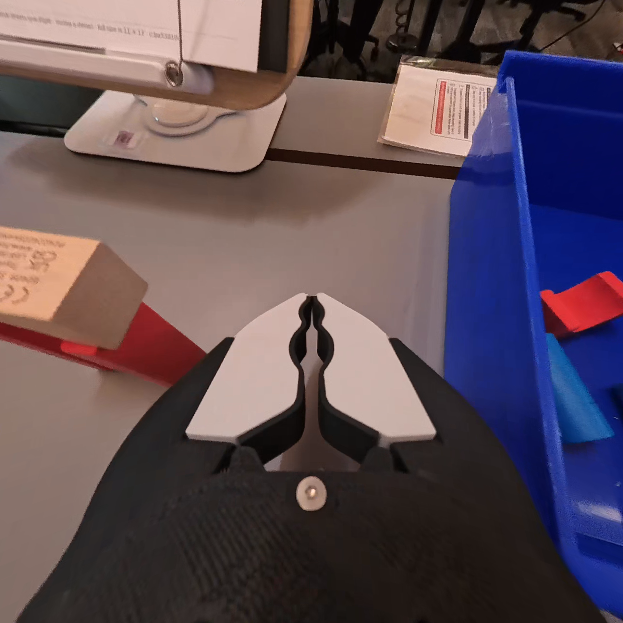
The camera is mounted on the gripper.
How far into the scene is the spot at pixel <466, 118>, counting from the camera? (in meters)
That's 0.317 m.
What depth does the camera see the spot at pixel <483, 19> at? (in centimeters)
Roughly 204.9 cm.
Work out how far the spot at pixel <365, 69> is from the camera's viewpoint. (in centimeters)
Somewhere near 168.1 cm.
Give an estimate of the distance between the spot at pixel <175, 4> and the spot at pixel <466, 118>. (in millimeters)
About 319 mm, straight-line.
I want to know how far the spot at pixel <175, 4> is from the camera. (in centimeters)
It's about 14.9 cm away.
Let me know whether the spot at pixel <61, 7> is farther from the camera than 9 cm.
Yes
